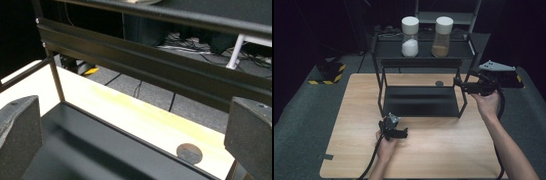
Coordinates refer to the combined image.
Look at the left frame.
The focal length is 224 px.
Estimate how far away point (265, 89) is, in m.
0.21
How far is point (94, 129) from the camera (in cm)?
41.5
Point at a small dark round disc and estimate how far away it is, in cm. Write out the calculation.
Pixel: (188, 152)
Endpoints: (177, 147), (201, 158)
Apparent span = sqrt((201 - 177)^2 + (158 - 147)^2) = 26 px
True span ≈ 4.2 cm
Depth = focal length * true span / apparent span = 224 * 4.2 / 26 = 36.2 cm
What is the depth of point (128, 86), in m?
1.57
